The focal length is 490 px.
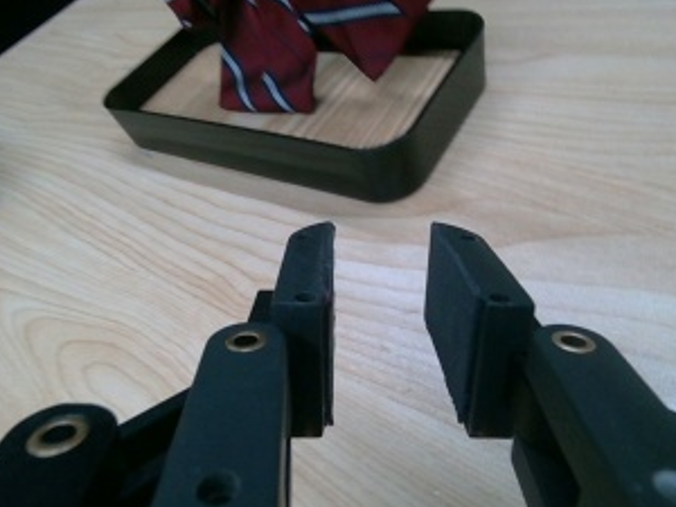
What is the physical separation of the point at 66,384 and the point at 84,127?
0.207m

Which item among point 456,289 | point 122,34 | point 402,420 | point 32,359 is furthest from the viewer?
point 122,34

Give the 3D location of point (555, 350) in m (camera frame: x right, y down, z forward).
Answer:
(0.030, 0.014, 0.068)

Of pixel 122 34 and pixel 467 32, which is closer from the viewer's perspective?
pixel 467 32

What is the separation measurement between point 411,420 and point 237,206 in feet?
0.429

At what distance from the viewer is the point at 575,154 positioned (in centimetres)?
18.9

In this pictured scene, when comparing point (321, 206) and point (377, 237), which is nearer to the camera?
point (377, 237)

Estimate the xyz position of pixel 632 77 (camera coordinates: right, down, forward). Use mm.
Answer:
(125, -75, 205)

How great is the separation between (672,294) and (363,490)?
4.26 inches

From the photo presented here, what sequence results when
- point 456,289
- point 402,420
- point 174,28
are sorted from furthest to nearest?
point 174,28
point 402,420
point 456,289

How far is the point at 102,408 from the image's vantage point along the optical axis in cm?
6.2

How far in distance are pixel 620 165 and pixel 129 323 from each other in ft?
0.667

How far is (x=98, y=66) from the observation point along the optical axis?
1.298 ft

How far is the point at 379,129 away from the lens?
21.8 centimetres

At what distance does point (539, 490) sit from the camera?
0.218 ft

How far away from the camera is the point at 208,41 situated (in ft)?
1.061

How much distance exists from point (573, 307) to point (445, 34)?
0.149 metres

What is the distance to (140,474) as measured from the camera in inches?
2.43

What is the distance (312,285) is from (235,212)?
15.6 centimetres

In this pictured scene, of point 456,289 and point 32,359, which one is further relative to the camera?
point 32,359

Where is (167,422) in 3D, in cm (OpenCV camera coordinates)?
(-2.3, 2.3, 6.7)

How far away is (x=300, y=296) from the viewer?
7.7 centimetres

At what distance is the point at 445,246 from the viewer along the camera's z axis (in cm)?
9.5
